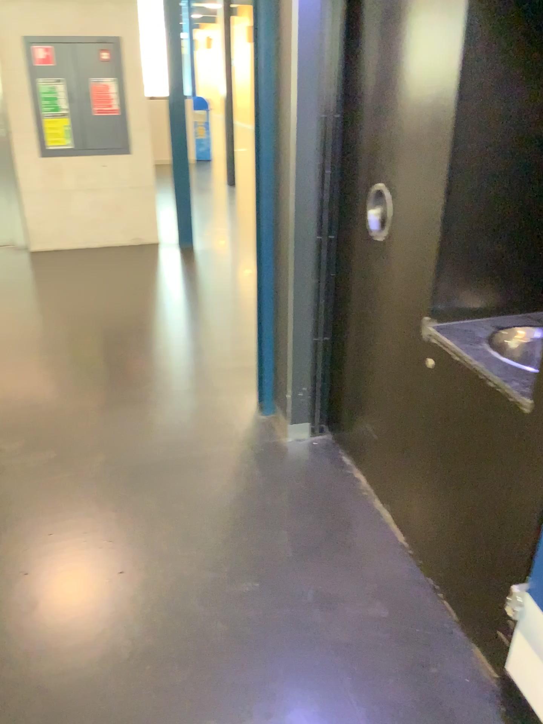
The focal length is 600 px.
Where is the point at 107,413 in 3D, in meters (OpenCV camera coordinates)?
(-0.81, 0.29, 3.00)

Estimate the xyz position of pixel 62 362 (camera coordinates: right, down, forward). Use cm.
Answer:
(-121, 5, 351)

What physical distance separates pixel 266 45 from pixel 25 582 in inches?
80.2

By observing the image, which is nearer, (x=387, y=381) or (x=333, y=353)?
(x=387, y=381)

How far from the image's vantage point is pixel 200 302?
4.36 m

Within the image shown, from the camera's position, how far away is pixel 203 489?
8.09ft

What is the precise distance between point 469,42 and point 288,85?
79cm

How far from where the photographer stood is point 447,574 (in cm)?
186

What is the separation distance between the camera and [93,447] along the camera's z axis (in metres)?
2.73

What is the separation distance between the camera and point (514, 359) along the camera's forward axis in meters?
1.62

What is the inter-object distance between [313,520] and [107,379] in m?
1.56

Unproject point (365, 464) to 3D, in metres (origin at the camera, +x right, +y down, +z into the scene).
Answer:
(0.38, 0.45, 2.45)

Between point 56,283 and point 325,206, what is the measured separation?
3068 millimetres

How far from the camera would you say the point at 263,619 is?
188cm

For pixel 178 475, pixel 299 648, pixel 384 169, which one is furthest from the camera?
pixel 178 475

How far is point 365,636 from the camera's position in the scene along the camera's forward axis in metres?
1.82

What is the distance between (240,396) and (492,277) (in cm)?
163

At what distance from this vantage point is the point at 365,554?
2.13m

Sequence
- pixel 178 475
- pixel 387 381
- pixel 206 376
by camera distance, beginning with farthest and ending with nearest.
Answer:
pixel 206 376
pixel 178 475
pixel 387 381

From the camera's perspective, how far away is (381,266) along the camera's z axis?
2.12 metres

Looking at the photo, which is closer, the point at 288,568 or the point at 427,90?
the point at 427,90

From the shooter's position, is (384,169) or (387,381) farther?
(387,381)

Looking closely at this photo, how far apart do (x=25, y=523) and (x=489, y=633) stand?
1.65 meters
